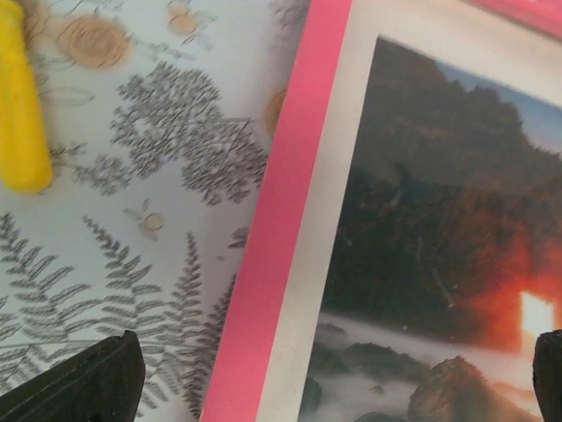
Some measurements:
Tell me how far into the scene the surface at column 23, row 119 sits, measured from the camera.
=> 175 millimetres.
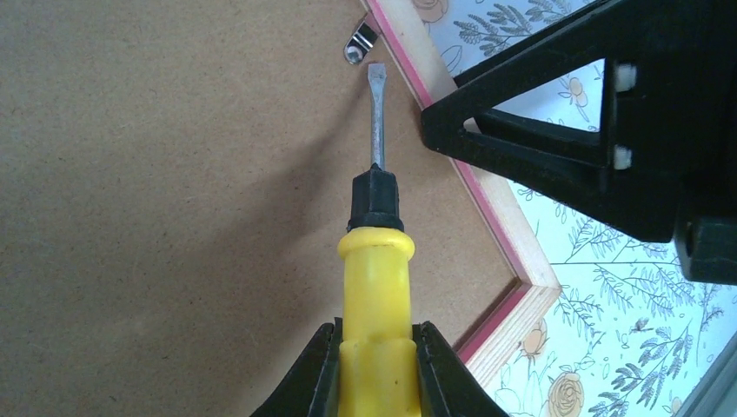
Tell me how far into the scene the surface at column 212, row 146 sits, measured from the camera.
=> 111 millimetres.
